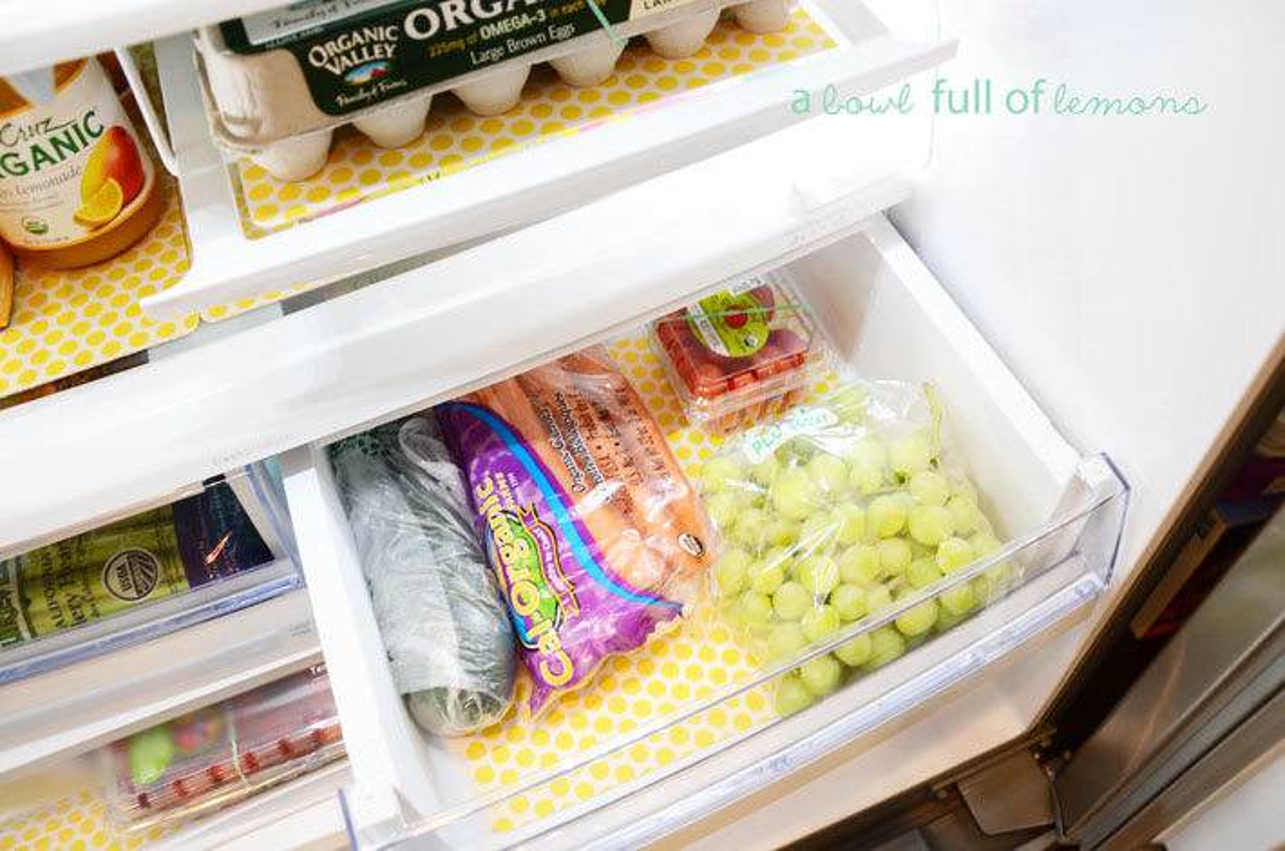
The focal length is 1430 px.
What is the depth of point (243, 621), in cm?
80.3
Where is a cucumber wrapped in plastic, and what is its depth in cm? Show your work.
Location: (426, 574)
Endpoints: (382, 426), (473, 730)
Apparent size = √((473 - 382)² + (730 - 426)²) = 317 px
True size ≈ 17.7 cm
Distance = focal length × true size / apparent size = 1430 × 17.7 / 317 = 79.8 cm
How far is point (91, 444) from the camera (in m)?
0.701
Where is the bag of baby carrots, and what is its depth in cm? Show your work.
Location: (576, 513)
Endpoints: (540, 368), (612, 650)
Apparent size = √((612 - 540)² + (650 - 368)²) = 291 px
True size ≈ 16.8 cm
Distance = focal length × true size / apparent size = 1430 × 16.8 / 291 = 82.6 cm
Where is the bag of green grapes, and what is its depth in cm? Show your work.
Location: (842, 531)
Endpoints: (777, 708), (925, 386)
Apparent size = √((925 - 777)² + (708 - 386)²) = 354 px
True size ≈ 19.5 cm
Distance = focal length × true size / apparent size = 1430 × 19.5 / 354 = 78.8 cm
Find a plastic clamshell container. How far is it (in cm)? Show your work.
Location: (223, 752)
Endpoints: (107, 799), (333, 707)
Apparent size = √((333 - 107)² + (799 - 707)²) = 244 px
True size ≈ 15.2 cm
Distance = focal length × true size / apparent size = 1430 × 15.2 / 244 = 89.1 cm
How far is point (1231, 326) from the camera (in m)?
0.627
